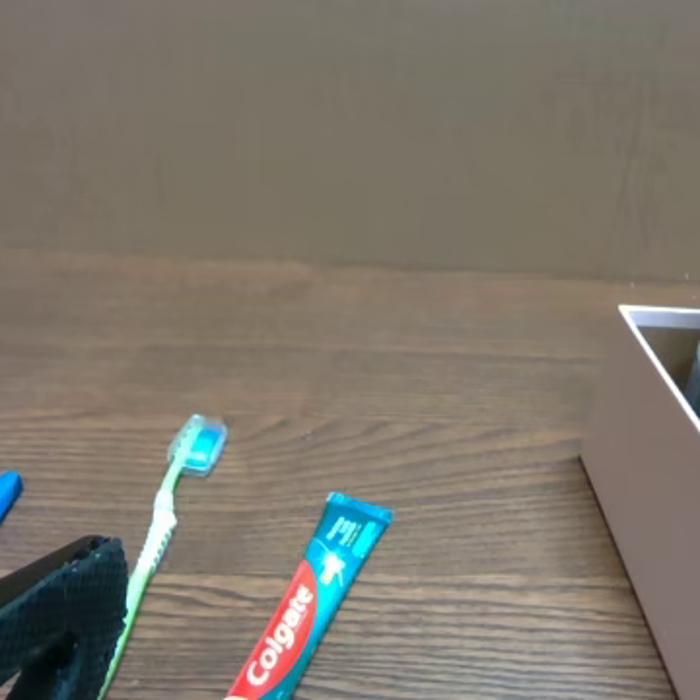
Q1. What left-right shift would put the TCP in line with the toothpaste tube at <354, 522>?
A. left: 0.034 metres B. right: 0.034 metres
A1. A

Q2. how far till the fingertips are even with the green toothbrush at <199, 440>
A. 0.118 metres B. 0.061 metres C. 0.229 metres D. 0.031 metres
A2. C

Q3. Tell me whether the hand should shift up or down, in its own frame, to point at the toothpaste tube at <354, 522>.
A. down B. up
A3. A

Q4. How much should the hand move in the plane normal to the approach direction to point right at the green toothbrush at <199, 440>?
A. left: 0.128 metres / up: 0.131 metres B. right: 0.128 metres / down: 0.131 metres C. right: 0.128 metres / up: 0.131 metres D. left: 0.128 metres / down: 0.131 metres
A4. D

